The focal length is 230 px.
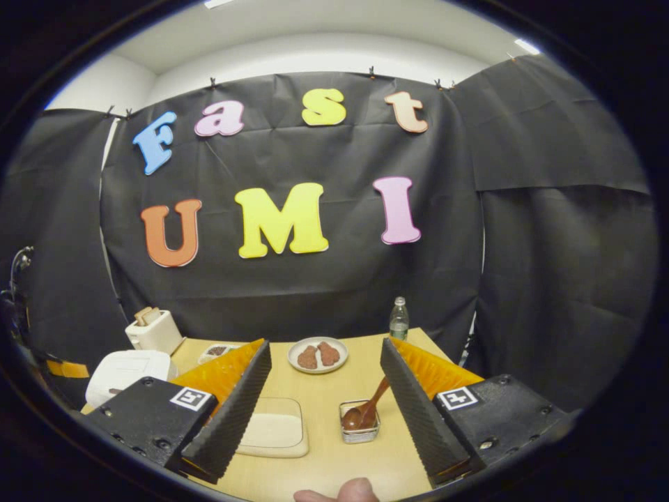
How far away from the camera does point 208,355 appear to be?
2.053 ft

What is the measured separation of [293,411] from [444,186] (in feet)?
3.656

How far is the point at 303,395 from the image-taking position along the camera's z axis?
47.5 cm

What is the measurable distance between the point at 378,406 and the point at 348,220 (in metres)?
0.734

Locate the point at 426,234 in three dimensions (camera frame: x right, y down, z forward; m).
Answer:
(0.400, -0.081, 0.914)

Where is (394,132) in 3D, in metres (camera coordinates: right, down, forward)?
(0.282, -0.621, 0.882)

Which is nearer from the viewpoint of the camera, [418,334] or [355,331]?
[418,334]

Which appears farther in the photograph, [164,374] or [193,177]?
[193,177]

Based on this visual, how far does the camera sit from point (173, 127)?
2.256ft

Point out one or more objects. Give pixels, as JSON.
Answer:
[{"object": "table", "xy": [329, 460]}]

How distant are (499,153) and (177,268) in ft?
5.001

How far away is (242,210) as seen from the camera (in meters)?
0.830

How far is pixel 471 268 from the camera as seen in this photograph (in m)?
0.933

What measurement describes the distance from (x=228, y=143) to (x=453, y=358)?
1.645 meters

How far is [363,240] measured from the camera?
2.885 ft

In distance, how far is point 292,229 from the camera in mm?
862

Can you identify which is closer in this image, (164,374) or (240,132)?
(164,374)

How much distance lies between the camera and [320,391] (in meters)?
0.494
